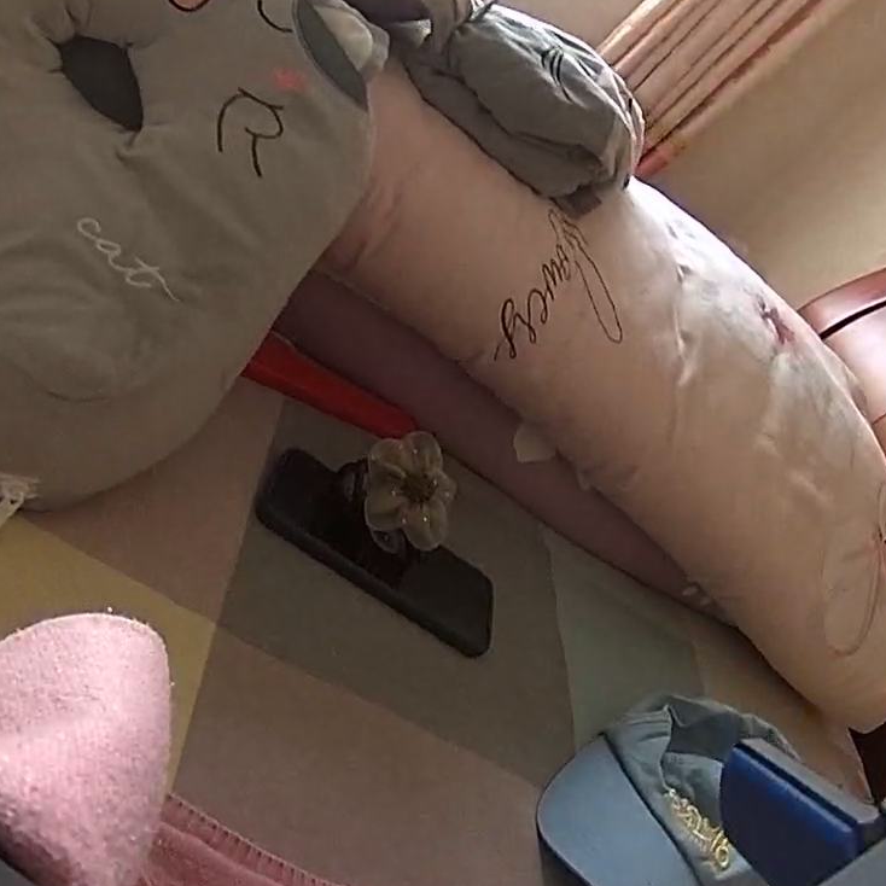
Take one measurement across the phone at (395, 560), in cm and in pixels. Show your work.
True span ≈ 16.7 cm
Edge pixels: (267, 476), (492, 624)
Apparent span = sqrt((492 - 267)^2 + (624 - 476)^2) = 269 px
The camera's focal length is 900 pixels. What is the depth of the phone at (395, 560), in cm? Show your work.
Depth = focal length * true span / apparent span = 900 * 16.7 / 269 = 55.9 cm
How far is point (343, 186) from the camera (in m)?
0.448
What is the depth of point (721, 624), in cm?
83.9
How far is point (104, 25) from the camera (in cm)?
39.2
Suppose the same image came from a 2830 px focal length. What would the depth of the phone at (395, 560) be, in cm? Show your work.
Depth = focal length * true span / apparent span = 2830 * 16.7 / 269 = 175.7 cm
